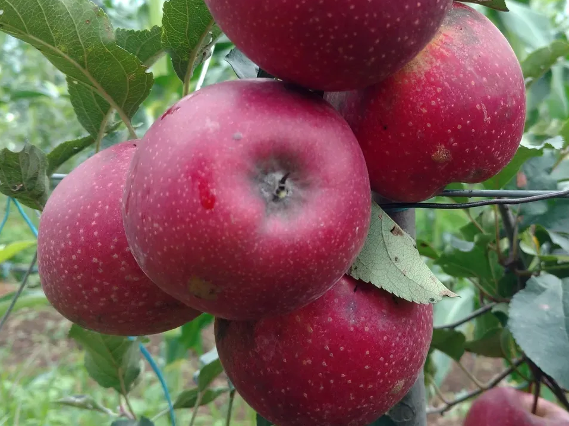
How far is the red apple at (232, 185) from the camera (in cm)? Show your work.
Opposite edges: (124, 199), (371, 199)
True span: about 6.7 cm
Span in pixels = 371 - 124 = 247 px
Focal length: about 780 px
Distance = focal length * true span / span in pixels = 780 * 6.7 / 247 = 21.2 cm
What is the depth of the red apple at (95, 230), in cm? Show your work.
Opposite edges: (93, 154), (158, 333)
True span: about 6.3 cm
Span in pixels = sqrt((158 - 93)^2 + (333 - 154)^2) = 190 px
Distance = focal length * true span / span in pixels = 780 * 6.3 / 190 = 25.9 cm
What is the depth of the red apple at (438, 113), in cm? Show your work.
Opposite edges: (366, 167), (517, 59)
True span: about 6.0 cm
Span in pixels = sqrt((517 - 366)^2 + (167 - 59)^2) = 186 px
Distance = focal length * true span / span in pixels = 780 * 6.0 / 186 = 25.2 cm
